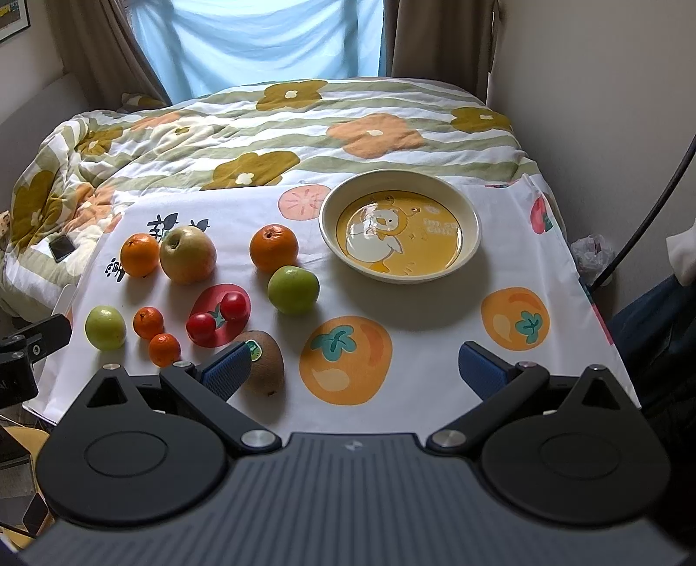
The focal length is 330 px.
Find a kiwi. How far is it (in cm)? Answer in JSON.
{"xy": [266, 378], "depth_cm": 27.7}
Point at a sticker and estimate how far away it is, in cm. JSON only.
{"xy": [346, 356], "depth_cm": 31.9}
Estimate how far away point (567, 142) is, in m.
0.852
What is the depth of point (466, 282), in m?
0.372
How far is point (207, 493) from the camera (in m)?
0.040
